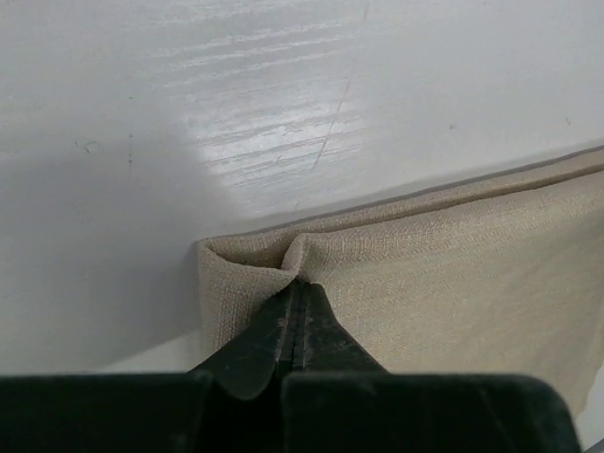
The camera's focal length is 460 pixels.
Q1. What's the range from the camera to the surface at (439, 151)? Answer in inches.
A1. 6.1 inches

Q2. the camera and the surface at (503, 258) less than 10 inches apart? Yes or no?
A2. yes

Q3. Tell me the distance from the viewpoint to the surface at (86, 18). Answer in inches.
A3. 3.7 inches

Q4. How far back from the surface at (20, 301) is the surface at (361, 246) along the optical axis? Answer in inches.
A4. 1.2 inches

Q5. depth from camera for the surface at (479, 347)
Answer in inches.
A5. 8.7 inches

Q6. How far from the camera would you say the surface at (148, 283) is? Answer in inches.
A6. 5.0 inches

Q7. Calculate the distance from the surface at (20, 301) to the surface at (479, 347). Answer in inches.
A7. 7.6 inches

